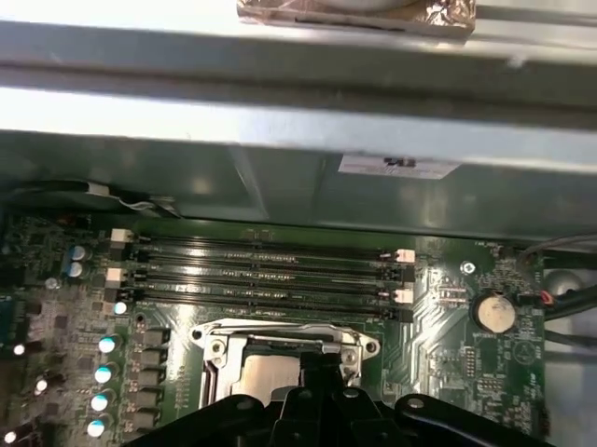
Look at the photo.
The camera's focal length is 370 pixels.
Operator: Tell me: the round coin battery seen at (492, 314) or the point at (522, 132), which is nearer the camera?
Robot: The point at (522, 132)
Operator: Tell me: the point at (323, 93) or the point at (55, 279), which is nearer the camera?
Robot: The point at (323, 93)
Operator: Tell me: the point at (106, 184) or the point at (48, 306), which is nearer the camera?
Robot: The point at (106, 184)
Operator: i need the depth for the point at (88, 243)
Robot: 205 mm
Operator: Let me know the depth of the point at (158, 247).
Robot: 203 mm
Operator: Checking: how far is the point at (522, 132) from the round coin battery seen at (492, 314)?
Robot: 165 mm
